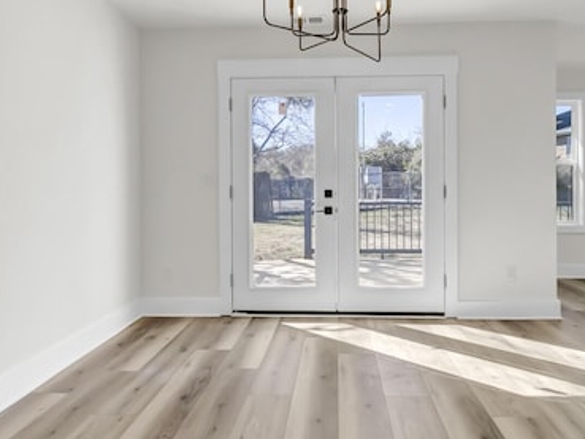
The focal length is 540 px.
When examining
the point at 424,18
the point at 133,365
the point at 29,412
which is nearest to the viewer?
the point at 29,412

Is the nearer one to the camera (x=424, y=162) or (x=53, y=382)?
(x=53, y=382)

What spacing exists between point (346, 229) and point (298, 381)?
187 cm

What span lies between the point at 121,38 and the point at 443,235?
311 centimetres

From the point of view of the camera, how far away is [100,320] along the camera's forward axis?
3991 millimetres

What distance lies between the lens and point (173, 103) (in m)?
4.80

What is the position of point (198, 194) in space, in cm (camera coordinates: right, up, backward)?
(-82, 22, -478)

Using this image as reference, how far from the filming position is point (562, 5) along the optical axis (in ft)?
13.4

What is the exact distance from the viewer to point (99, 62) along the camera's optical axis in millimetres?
3977

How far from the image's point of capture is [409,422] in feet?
8.23

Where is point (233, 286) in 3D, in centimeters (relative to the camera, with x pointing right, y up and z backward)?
(-51, -59, -480)

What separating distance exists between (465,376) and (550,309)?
183cm

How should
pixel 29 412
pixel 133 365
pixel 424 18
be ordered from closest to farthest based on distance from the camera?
pixel 29 412
pixel 133 365
pixel 424 18

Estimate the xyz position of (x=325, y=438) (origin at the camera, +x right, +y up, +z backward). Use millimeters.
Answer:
(147, -955, -2359)

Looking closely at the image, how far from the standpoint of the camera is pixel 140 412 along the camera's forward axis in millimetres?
2685

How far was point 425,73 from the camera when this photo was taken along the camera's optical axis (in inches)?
180

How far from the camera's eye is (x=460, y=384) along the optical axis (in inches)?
118

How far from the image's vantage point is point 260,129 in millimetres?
4769

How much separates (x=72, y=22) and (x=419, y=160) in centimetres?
285

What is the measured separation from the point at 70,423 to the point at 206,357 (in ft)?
3.62

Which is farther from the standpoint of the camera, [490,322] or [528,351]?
[490,322]

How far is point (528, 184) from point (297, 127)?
2.04 meters
